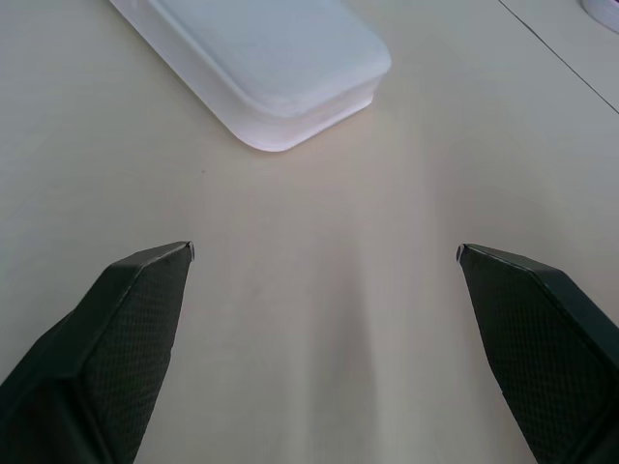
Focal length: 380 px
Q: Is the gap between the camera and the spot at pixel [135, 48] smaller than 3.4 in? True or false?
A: false
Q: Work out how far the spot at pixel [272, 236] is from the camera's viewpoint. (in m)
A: 0.150 m
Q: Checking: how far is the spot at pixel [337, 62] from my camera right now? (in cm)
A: 15.9 cm
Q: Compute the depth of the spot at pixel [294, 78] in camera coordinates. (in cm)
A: 14.7 cm
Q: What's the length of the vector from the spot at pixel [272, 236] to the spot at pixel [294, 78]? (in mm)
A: 62 mm
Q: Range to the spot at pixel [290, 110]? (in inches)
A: 5.6 in
